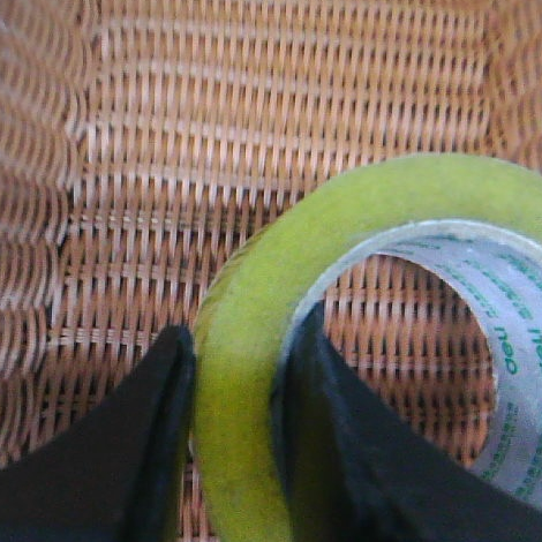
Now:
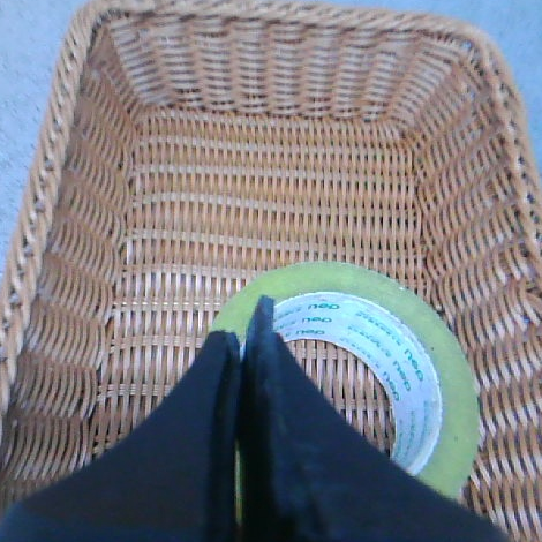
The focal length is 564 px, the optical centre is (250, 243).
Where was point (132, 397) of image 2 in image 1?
[93, 345]
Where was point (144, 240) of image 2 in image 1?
[113, 128]
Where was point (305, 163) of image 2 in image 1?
[338, 24]
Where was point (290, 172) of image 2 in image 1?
[317, 37]
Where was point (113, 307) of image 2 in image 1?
[69, 221]
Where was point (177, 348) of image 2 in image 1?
[153, 283]
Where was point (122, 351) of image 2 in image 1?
[81, 283]
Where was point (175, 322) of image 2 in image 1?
[154, 246]
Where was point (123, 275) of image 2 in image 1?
[84, 176]
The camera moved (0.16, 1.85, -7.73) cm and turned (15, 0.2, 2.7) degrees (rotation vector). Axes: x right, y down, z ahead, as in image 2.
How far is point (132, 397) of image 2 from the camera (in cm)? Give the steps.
In image 1: (93, 345)
Lens distortion: small
Without the rotation = (93, 345) rotated by (-15, -0.2, -2.7) degrees = (86, 518)
Shift in y = 518 − 397 = 121 px
Pixels from centre = 518 − 243 = 275 px
Depth = (focal length × move down − pixels from centre × move ahead) ÷ shift = (564 × 1.85 − 275 × (-7.73)) ÷ 121 = (1043.4 − (-2125.75)) ÷ 121 = 3169.15 ÷ 121 = 26.2 cm
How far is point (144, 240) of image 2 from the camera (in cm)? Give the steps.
In image 1: (113, 128)
Lens distortion: small
Without the rotation = (113, 128) rotated by (-15, -0.2, -2.7) degrees = (112, 284)
Shift in y = 284 − 240 = 44 px
Pixels from centre = 284 − 243 = 41 px
Depth = (focal length × move down − pixels from centre × move ahead) ÷ shift = (564 × 1.85 − 41 × (-7.73)) ÷ 44 = (1043.4 − (-316.93)) ÷ 44 = 1360.33 ÷ 44 = 30.9 cm
